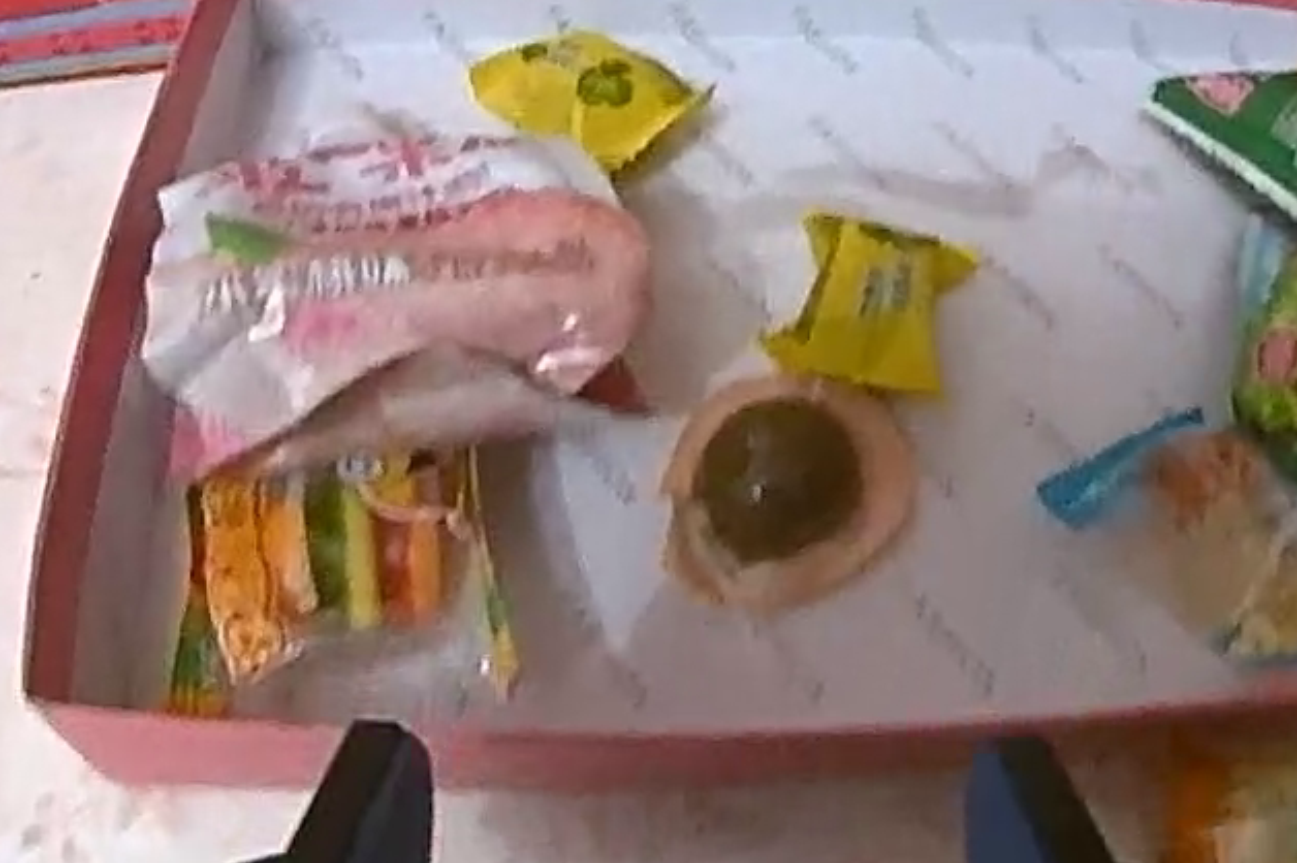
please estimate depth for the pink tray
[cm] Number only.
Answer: 26.7
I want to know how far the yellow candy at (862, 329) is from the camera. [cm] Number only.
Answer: 20.5
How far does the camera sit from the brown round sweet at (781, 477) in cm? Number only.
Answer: 19.5
